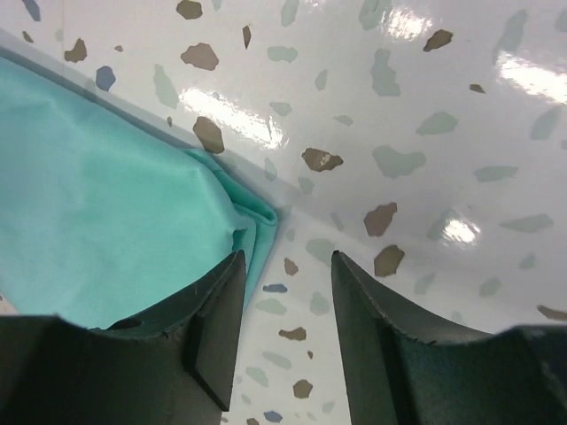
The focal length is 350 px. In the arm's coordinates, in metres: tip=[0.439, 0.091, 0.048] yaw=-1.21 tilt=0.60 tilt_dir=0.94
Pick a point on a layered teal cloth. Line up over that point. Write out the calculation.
Layered teal cloth: pixel (117, 217)
Where the gripper would land: (313, 227)
Offset right in the image ≈ -0.117 m
Offset up in the image ≈ -0.005 m (measured in the arm's xy plane; from this camera angle, the point appears above the landing spot)
Image right, in the arm's axes = (cos(yaw), sin(yaw)) = (cos(-1.21), sin(-1.21)) = (0.353, -0.936)
Image up, in the arm's axes = (-sin(yaw), cos(yaw)) = (0.936, 0.353)
Move = offset right * image right + offset up * image up = -0.117 * (0.353, -0.936) + (-0.005) * (0.936, 0.353) = (-0.046, 0.108) m
New position = tip + move = (0.439, 0.091) + (-0.046, 0.108) = (0.393, 0.199) m
Distance to move = sqrt((-0.046)^2 + 0.108^2) = 0.117 m
Lined up before moving (within 0.02 m)? 0.117 >= 0.02, so no
